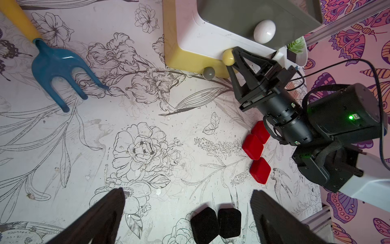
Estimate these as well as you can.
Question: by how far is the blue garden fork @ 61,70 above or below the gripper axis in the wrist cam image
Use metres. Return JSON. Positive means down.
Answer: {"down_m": -0.055}

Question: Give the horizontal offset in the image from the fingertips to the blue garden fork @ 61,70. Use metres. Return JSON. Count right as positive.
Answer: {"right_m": -0.211}

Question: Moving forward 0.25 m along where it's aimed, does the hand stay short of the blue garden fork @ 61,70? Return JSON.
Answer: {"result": false}

